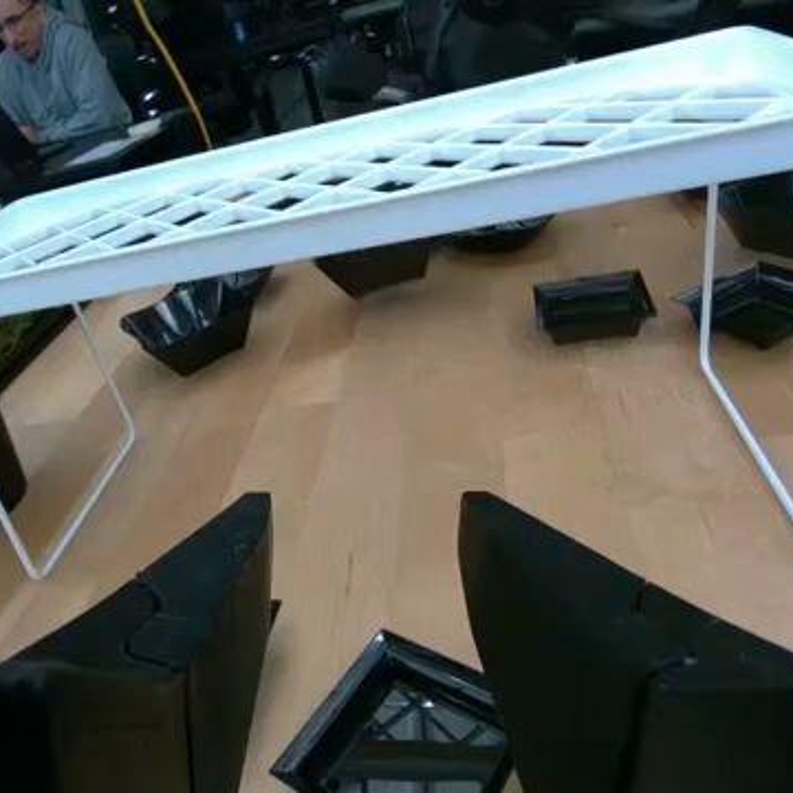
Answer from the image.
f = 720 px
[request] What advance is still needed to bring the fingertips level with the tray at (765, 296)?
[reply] 10.5 in
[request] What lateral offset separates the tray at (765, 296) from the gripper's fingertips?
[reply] right 9.0 in
